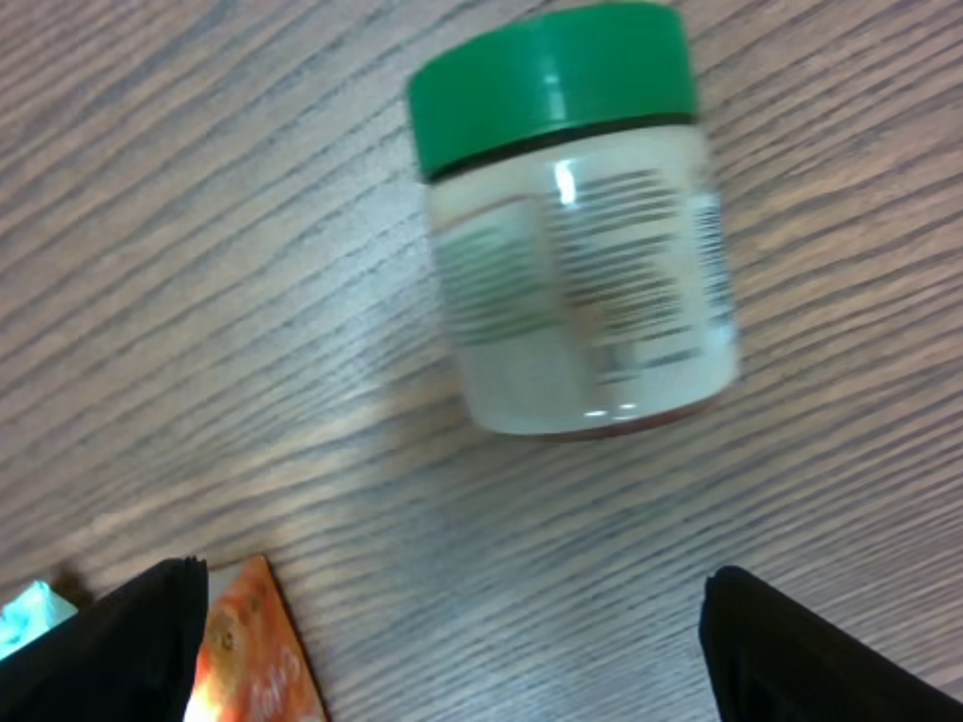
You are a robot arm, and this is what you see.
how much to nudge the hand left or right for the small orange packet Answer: left by 57 mm
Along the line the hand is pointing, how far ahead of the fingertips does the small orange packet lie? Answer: 55 mm
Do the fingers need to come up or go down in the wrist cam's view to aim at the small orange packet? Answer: down
